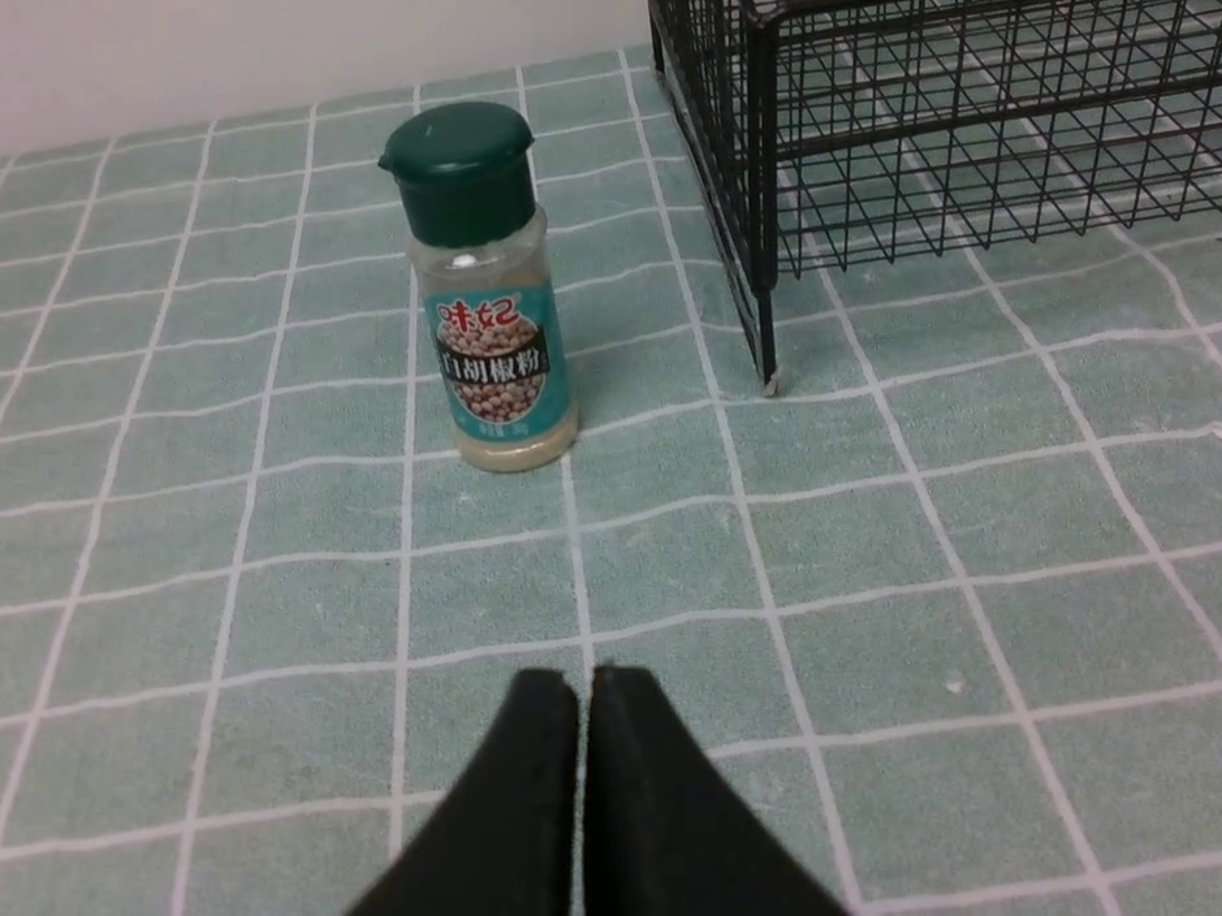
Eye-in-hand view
Along its longest axis, how long is the shaker jar at x=489, y=293?
~10.5 centimeters
I need the width of the shaker jar at x=489, y=293.
~3.4 centimeters
Estimate depth: the shaker jar at x=489, y=293.
~30.4 centimeters
